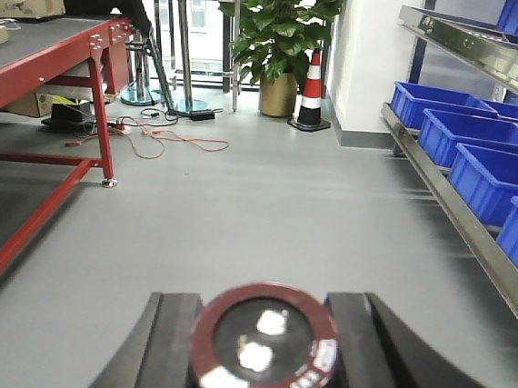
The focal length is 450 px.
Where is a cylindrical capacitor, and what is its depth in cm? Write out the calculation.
Position in the image: (263, 344)
Opposite edges: (191, 359), (335, 359)
Apparent span = 335 - 191 = 144 px
Physical span: about 2.9 cm
Depth = focal length * physical span / apparent span = 450 * 2.9 / 144 = 9.1 cm
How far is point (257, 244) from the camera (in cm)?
196.5
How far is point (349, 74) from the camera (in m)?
2.733
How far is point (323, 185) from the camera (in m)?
2.459
